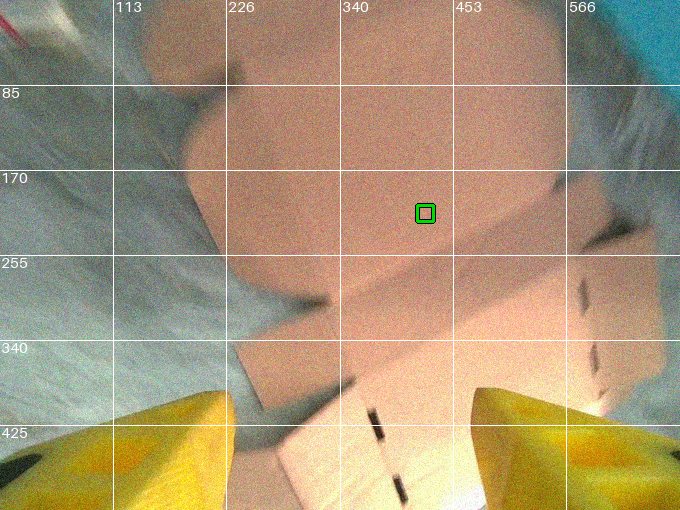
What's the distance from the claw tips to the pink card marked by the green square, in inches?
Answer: Roughly 5.0 inches.
